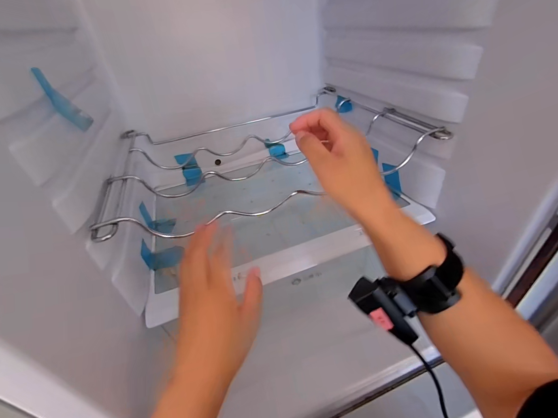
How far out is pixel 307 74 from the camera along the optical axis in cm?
60.9

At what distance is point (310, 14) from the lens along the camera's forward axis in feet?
1.856

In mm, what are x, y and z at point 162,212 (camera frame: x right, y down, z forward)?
(-256, 8, 590)

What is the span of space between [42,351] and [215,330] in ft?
0.400

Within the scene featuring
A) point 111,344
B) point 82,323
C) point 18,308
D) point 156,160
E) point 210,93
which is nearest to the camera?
point 18,308

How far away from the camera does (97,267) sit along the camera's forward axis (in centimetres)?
26.0

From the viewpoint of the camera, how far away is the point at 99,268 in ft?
0.856

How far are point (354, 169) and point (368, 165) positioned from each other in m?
0.014

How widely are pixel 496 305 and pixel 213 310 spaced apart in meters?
0.244

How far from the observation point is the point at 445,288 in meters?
0.225

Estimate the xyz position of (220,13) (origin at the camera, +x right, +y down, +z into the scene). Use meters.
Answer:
(-0.124, -0.417, 0.568)

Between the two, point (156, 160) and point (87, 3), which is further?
point (156, 160)

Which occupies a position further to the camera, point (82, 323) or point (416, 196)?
point (416, 196)

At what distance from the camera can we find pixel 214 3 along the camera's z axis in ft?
1.838

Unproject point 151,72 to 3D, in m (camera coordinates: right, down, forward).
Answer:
(-0.249, -0.268, 0.522)

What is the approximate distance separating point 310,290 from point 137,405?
279 millimetres

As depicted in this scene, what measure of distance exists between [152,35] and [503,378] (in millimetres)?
700

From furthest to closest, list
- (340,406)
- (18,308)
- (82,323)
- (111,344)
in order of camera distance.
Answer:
(340,406) → (111,344) → (82,323) → (18,308)

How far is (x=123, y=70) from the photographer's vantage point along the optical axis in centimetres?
47.9

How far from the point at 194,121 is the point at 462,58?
0.489 m

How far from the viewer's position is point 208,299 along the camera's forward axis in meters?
0.237

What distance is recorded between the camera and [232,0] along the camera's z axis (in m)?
0.562

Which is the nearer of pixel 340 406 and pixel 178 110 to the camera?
pixel 340 406
